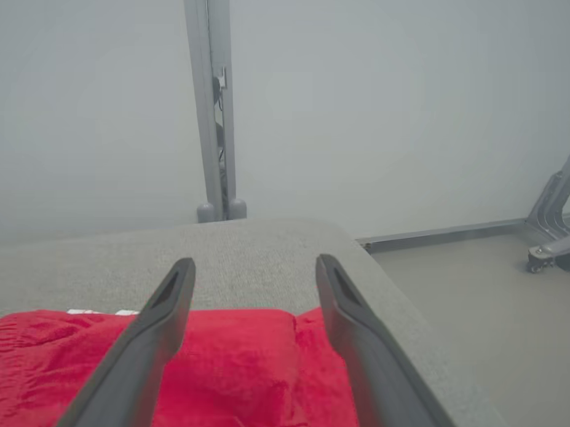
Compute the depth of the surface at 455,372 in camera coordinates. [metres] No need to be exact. ~0.25 m
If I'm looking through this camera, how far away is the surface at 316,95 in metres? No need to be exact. ~0.50 m
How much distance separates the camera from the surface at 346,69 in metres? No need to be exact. ~0.48 m
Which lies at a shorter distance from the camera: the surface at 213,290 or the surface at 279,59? the surface at 213,290
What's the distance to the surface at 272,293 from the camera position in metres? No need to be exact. ~0.31 m
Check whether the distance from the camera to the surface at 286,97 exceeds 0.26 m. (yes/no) yes
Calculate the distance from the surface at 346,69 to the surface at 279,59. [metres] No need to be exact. ~0.10 m
